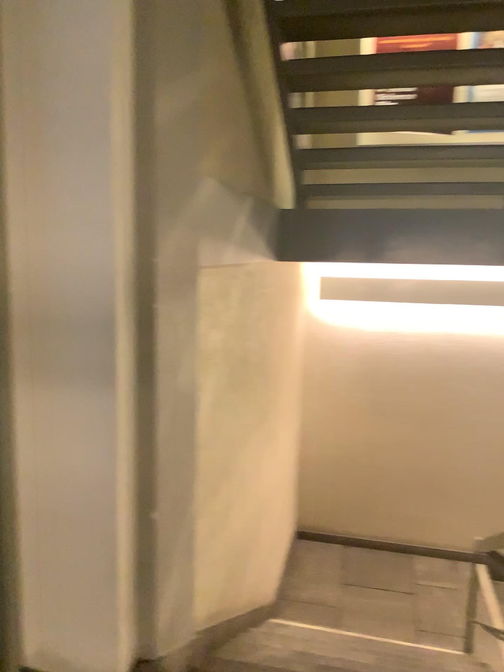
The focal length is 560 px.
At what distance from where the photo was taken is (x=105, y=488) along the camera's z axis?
5.81ft

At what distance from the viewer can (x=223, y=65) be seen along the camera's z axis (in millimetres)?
2436

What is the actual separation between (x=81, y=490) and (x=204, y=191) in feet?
3.74

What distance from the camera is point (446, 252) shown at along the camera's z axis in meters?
3.64

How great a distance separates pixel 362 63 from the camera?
2.80 metres

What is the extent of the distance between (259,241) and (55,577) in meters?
1.88

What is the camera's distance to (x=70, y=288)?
5.60ft

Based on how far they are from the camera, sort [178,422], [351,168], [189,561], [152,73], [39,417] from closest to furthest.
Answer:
[152,73], [39,417], [178,422], [189,561], [351,168]

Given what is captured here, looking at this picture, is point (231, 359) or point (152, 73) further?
point (231, 359)

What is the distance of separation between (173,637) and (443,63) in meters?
2.80

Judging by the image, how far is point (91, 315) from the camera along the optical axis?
170cm

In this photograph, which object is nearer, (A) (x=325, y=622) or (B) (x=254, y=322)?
(B) (x=254, y=322)

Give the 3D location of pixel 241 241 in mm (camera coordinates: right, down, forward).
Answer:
(-45, -413, 2652)

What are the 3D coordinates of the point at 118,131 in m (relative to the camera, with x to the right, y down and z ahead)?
(-0.38, -0.57, 1.61)

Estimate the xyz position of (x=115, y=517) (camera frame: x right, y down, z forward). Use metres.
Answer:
(-0.42, 0.59, 1.76)

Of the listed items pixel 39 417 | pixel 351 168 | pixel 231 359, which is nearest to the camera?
pixel 39 417

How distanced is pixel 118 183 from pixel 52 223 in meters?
0.25

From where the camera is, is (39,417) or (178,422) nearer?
(39,417)

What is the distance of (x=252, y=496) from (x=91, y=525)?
1.56 metres

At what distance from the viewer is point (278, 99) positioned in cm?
299

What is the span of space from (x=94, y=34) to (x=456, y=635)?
4.04 meters

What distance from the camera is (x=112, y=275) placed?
5.43 ft

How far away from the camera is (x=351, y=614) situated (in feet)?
12.7
